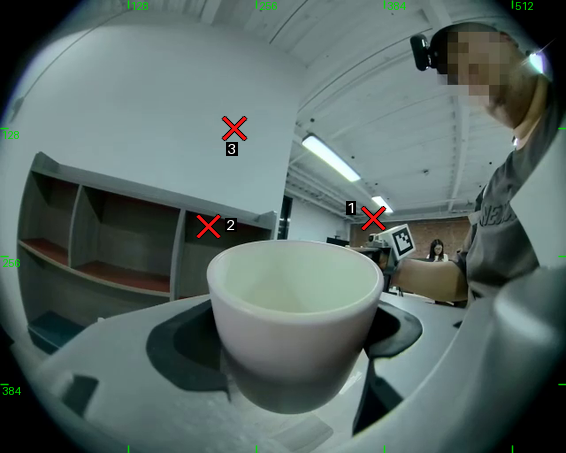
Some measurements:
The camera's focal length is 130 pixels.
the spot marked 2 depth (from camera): 41.5 cm
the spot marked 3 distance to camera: 48.3 cm
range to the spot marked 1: 466.2 cm
